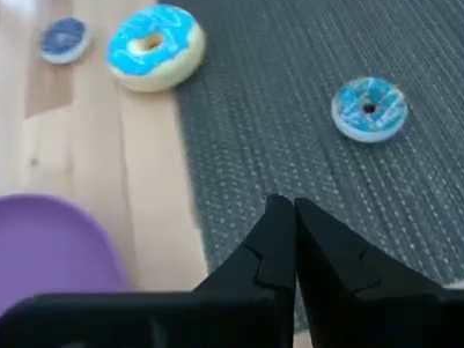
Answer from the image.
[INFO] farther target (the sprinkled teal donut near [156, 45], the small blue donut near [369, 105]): the sprinkled teal donut
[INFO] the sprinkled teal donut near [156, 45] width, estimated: 8 cm
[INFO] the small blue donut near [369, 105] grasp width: 5 cm
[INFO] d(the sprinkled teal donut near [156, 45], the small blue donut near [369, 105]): 17 cm
